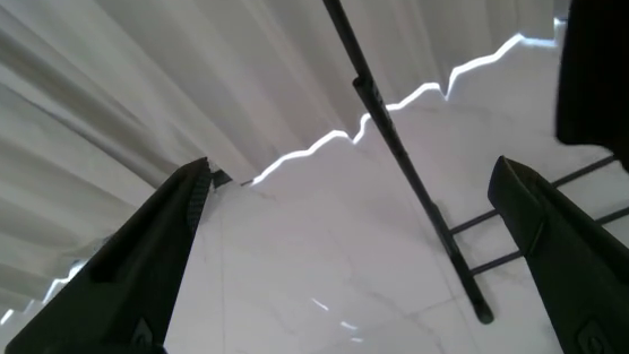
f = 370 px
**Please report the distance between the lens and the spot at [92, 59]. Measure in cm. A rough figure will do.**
114

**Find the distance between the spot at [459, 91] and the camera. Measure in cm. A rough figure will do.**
144

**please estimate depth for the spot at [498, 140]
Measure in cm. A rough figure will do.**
126

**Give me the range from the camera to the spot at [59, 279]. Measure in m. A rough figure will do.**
1.98

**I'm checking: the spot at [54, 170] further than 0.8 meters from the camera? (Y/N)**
Y.

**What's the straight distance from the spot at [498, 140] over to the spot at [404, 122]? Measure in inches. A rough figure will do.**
14

